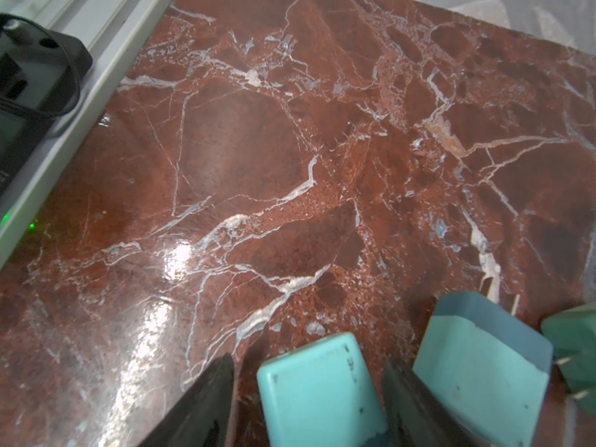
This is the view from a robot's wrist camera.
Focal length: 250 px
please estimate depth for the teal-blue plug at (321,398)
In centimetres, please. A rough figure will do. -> 9
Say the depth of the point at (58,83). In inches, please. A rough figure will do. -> 5
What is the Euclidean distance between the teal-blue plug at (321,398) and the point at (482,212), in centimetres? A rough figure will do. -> 14
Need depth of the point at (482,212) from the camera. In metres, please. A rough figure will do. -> 0.15
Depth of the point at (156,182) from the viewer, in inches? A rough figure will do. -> 5
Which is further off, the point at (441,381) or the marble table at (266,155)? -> marble table at (266,155)
